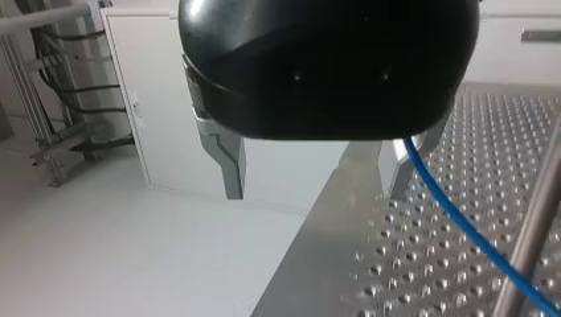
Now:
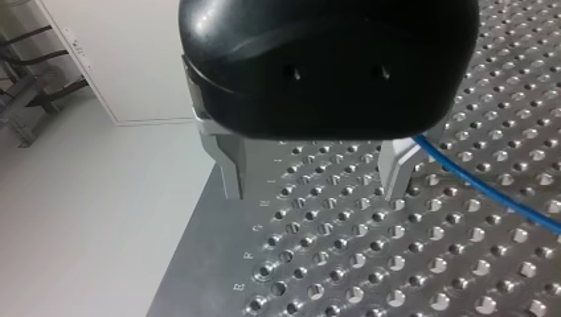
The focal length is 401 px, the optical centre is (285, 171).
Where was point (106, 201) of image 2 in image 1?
[115, 260]
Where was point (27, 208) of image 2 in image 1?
[35, 247]
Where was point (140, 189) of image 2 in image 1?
[152, 256]
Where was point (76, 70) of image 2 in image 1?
[126, 128]
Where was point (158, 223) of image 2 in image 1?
[160, 297]
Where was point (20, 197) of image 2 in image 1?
[33, 235]
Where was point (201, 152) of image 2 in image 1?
[223, 233]
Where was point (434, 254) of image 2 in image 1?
out of view
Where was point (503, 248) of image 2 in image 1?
out of view
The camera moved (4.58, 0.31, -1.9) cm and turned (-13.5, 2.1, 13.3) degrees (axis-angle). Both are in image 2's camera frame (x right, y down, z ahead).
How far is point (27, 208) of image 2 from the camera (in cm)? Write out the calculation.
Match in image 1: (35, 247)
Lens distortion: small
With the camera's turn undone = (35, 247) rotated by (13.5, -2.1, -13.3) degrees = (36, 209)
Disparity in x = 36 - 27 = 9 px, too small to triangulate
Estimated depth ≈ 139.9 cm
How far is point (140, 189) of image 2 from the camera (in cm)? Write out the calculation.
Match in image 1: (152, 256)
Lens distortion: small
With the camera's turn undone = (152, 256) rotated by (13.5, -2.1, -13.3) degrees = (152, 191)
Disparity in x = 152 - 140 = 12 px
Pixels from centre = 152 - 285 = -133 px
Depth = (focal length · move right - pixels from centre · move ahead) / disparity = (401 · 4.58 - (-133) · (-1.9)) / 12 = (1836.58 - 252.7) / 12 = 1583.88 / 12 = 132.0 cm
